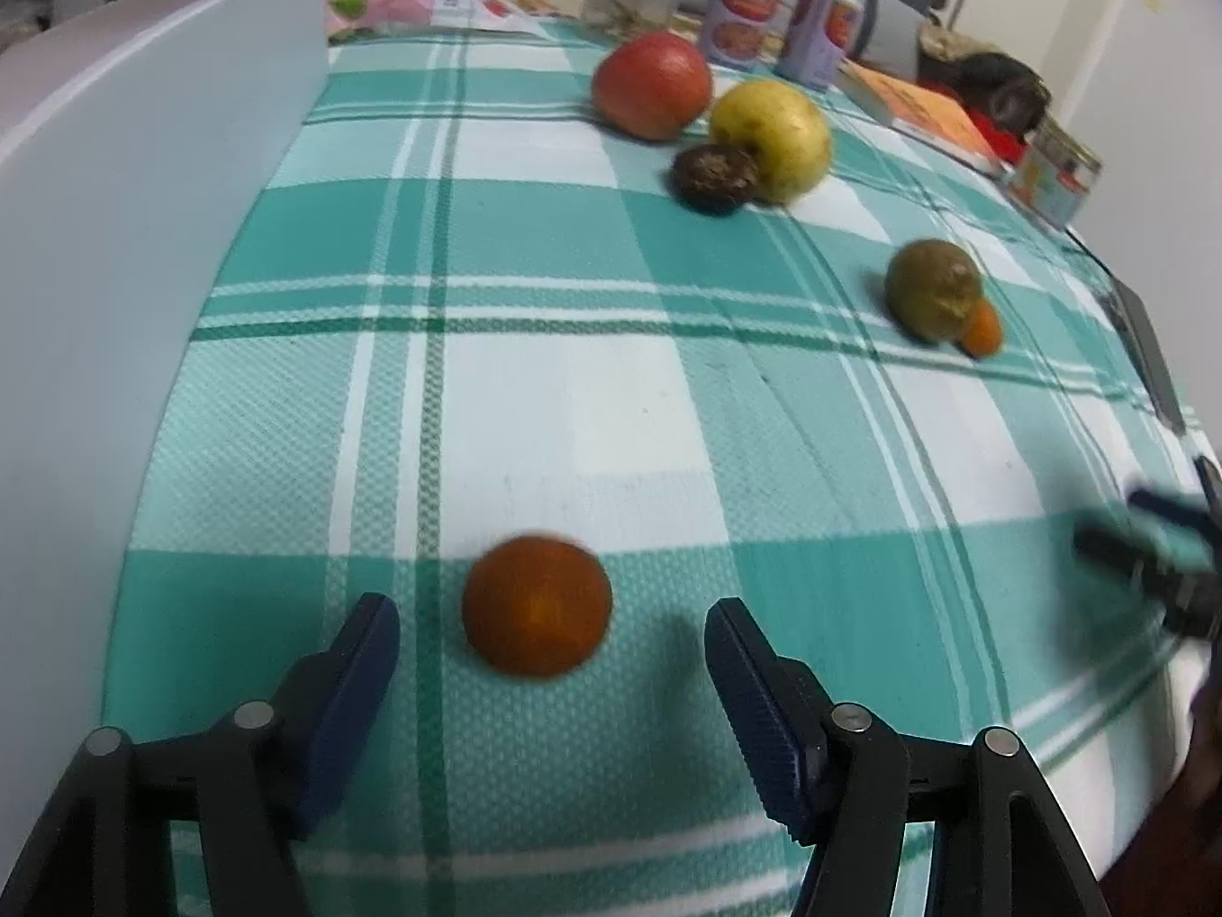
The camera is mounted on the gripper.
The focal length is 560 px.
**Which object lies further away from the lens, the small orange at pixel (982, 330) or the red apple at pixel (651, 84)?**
I'd go with the red apple.

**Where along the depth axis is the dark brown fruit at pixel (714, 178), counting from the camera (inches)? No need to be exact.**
I'd say 9 inches.

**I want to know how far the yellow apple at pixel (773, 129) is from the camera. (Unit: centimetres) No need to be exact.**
Estimated at 22 centimetres.

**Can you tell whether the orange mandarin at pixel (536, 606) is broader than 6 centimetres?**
nope

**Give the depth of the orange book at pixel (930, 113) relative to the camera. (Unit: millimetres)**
Around 441 millimetres.

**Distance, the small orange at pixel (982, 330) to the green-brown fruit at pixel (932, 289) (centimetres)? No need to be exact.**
My estimate is 5 centimetres.

